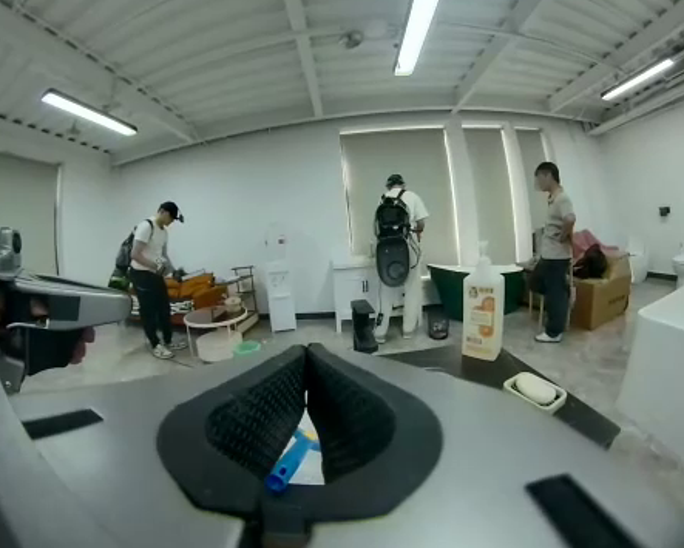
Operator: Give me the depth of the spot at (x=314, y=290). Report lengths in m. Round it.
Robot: 3.31
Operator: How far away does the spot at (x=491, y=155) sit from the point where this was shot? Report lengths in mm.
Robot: 3126
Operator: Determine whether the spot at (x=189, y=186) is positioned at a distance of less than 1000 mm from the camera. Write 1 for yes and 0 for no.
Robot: 0
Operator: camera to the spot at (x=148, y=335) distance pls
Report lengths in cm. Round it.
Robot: 213
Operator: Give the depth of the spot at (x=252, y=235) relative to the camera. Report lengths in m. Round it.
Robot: 3.17
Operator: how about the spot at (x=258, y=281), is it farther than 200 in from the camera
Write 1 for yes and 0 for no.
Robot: 0
